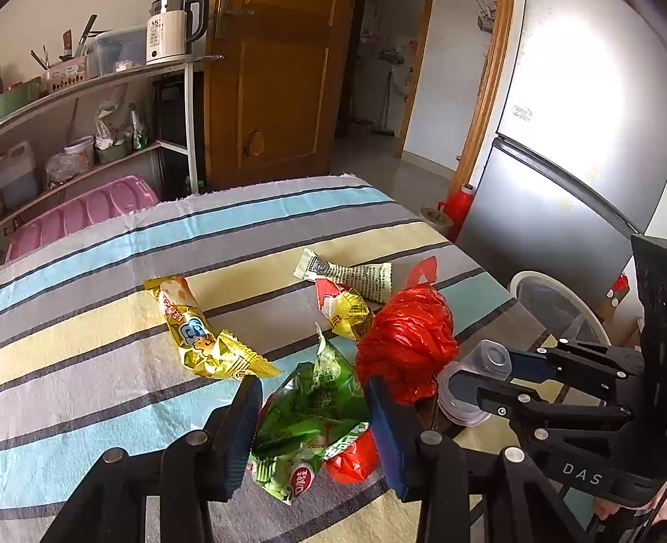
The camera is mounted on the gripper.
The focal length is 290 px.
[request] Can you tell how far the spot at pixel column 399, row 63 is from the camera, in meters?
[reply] Roughly 2.876 m
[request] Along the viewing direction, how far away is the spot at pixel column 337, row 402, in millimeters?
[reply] Roughly 105 mm
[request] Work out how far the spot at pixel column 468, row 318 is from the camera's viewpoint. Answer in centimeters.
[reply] Roughly 23.1 cm
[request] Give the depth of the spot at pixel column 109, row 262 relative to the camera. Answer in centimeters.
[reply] Roughly 21.8 cm
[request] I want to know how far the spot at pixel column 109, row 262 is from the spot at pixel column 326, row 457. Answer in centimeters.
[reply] Roughly 25.9 cm
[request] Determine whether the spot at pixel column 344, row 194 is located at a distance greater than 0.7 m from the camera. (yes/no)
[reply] No
